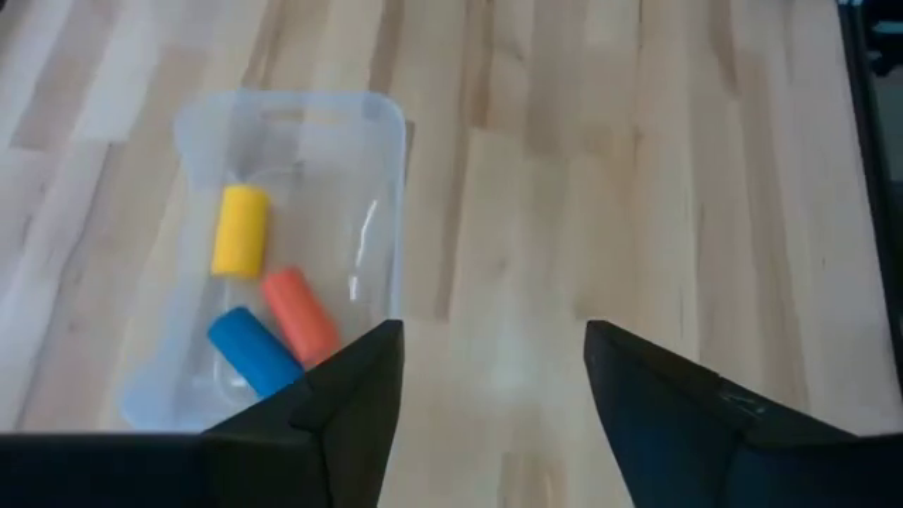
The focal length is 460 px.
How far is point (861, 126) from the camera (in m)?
0.37
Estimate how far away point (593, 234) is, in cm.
33.4
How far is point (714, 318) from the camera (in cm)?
32.1
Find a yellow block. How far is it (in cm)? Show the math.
Position in the image: (246, 199)
Edges: (235, 276), (249, 187)
Span in the image = √((249 - 235)² + (276 - 187)²) = 90 px
True span ≈ 6.0 cm
Distance from the camera = focal length · true span / span in the image = 460 · 6.0 / 90 = 30.7 cm
